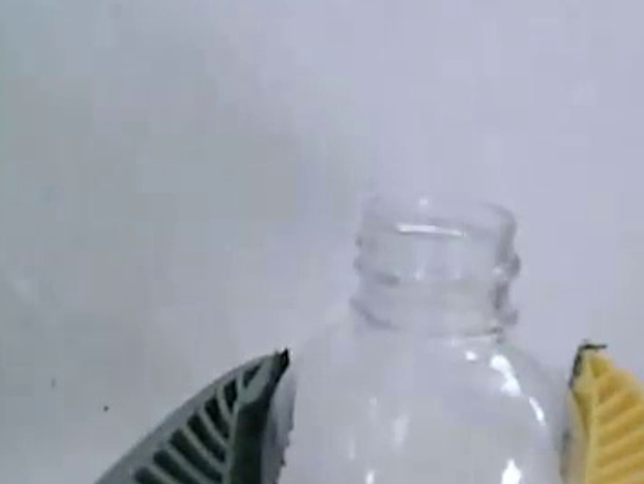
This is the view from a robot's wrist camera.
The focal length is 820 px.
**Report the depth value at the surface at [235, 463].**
10.3 cm

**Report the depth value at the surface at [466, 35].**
24.0 cm

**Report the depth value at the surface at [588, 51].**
24.8 cm

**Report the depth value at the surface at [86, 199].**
19.7 cm

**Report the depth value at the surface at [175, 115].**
20.9 cm

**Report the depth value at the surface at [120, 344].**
18.8 cm

